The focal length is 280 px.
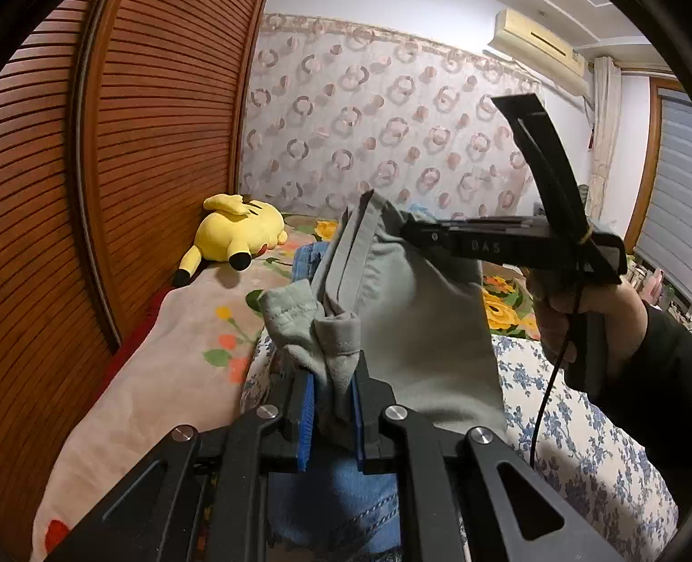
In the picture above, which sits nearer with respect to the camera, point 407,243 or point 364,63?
point 407,243

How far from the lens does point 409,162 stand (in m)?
1.799

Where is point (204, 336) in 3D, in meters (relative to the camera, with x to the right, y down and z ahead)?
(-0.303, 0.117, 0.537)

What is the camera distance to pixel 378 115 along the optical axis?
5.406ft

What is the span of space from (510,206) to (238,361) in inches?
83.58

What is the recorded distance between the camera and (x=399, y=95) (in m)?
1.567

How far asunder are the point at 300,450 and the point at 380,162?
1968mm

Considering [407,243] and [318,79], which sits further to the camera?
[318,79]

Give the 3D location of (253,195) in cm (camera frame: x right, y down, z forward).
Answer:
(-69.6, -65.5, 199.2)

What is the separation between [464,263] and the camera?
212 mm

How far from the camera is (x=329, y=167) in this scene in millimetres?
1849

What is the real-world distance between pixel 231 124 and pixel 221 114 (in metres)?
0.095

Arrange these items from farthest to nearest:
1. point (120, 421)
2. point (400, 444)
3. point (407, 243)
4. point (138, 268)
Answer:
1. point (138, 268)
2. point (120, 421)
3. point (407, 243)
4. point (400, 444)

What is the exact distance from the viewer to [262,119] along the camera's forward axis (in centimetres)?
169.5

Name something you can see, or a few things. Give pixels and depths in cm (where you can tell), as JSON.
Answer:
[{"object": "blue-flowered sheet", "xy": [581, 440]}, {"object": "yellow plush toy", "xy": [238, 228], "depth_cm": 76.7}, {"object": "brown slatted wardrobe", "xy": [116, 169], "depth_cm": 38.1}]

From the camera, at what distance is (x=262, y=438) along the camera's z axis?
65 millimetres

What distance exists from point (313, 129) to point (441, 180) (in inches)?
38.11

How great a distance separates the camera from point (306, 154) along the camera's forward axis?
5.962 ft
